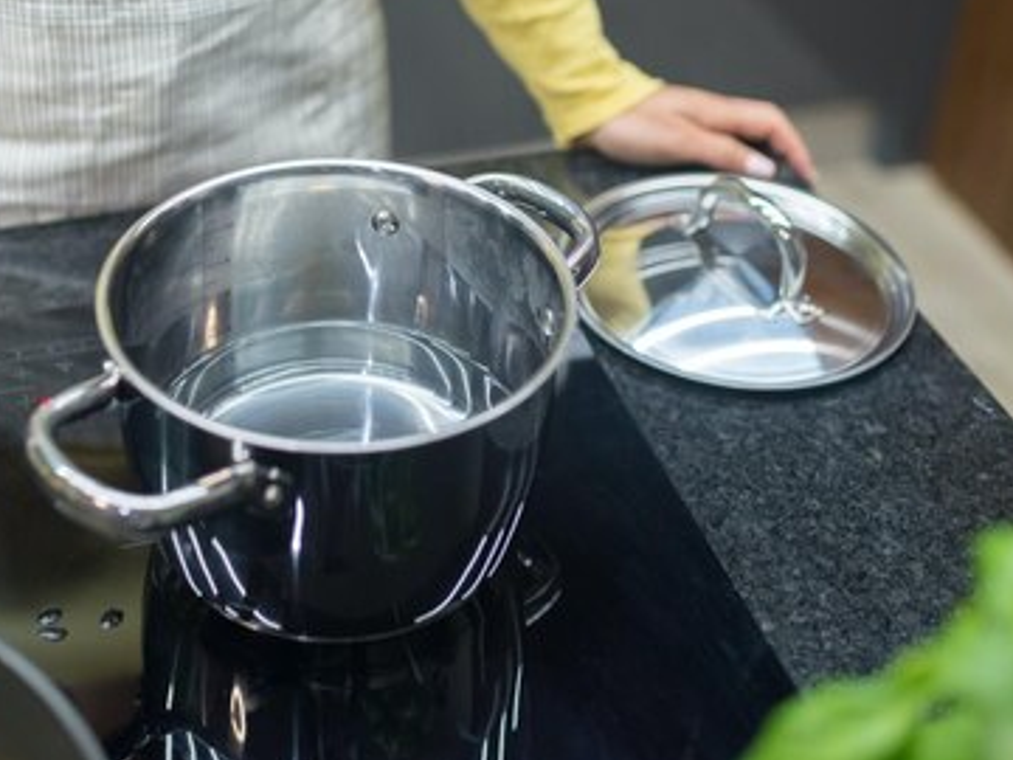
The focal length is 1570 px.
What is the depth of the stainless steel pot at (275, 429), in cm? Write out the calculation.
Edge pixels: (30, 415), (548, 415)
True size ≈ 19.4 cm
Apparent size = 548 − 30 = 518 px
Distance from the camera = focal length × true size ÷ apparent size = 1570 × 19.4 ÷ 518 = 58.8 cm
